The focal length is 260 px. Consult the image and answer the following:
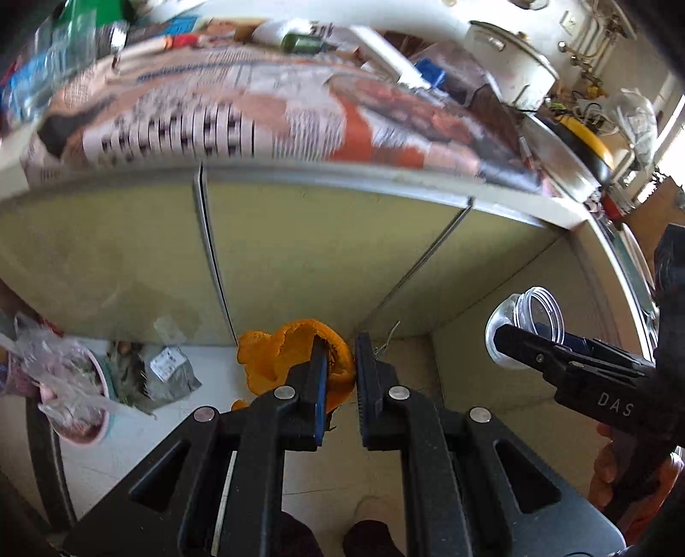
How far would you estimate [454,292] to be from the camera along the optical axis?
61.8 cm

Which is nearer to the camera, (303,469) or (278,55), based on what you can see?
(278,55)

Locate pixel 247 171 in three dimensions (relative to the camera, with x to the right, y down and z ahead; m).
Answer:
(-0.098, -0.107, 0.241)

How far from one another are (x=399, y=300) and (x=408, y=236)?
25.0cm

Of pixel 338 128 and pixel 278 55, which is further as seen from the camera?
pixel 278 55

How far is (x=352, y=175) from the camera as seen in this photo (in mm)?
268

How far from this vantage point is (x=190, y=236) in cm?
30.8

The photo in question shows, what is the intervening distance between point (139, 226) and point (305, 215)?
0.228 metres

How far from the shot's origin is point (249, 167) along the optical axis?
238 mm

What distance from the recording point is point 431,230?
0.382 m

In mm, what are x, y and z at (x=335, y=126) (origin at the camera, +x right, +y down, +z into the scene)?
(-7, -125, 193)

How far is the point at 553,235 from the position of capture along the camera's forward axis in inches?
16.98

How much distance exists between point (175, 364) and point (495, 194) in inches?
33.79

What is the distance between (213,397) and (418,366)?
0.674m

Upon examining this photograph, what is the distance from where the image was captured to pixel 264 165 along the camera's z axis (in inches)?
9.37

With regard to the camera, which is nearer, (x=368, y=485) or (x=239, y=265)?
(x=239, y=265)

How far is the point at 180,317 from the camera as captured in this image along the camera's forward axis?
52.6cm

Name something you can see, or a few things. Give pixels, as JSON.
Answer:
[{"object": "pink bin", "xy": [81, 411]}]
